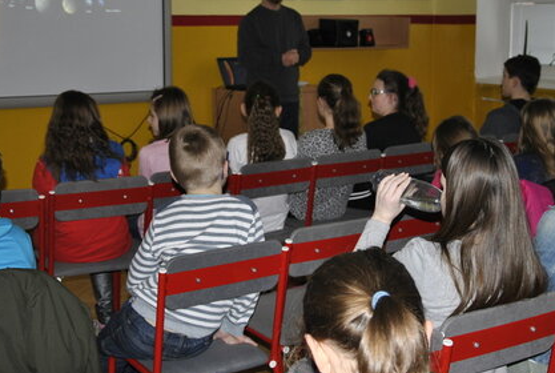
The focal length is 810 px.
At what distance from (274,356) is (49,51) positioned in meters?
3.93

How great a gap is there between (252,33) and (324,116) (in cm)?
174

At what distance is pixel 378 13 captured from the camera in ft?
23.4

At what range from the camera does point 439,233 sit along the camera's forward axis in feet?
6.41

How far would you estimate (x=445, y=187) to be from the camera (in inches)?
77.4

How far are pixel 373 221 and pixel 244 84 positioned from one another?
4130 millimetres

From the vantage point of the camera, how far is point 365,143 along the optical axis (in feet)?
13.4

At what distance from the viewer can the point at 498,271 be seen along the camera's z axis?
75.0 inches

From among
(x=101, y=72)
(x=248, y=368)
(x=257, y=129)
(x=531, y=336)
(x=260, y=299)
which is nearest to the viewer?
(x=531, y=336)

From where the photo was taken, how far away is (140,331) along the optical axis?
2436mm

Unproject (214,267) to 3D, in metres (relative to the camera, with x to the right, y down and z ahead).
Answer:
(-0.17, 0.22, 2.21)

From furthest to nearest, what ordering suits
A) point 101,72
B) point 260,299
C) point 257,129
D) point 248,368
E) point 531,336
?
point 101,72 → point 257,129 → point 260,299 → point 248,368 → point 531,336

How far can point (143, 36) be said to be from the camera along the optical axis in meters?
6.13

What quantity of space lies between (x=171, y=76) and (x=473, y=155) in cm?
461

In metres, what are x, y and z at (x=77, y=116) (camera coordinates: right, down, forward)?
(-0.85, -0.30, 3.45)

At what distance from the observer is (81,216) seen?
3.11m

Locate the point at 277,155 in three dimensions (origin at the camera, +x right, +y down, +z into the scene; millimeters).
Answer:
(0, -144, 3711)

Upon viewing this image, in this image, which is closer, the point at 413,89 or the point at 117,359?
the point at 117,359

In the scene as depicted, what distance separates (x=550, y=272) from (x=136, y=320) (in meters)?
1.21

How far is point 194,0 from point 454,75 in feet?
8.61

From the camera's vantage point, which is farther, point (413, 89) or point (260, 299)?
point (413, 89)

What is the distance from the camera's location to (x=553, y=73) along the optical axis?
23.4ft

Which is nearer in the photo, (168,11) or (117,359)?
(117,359)
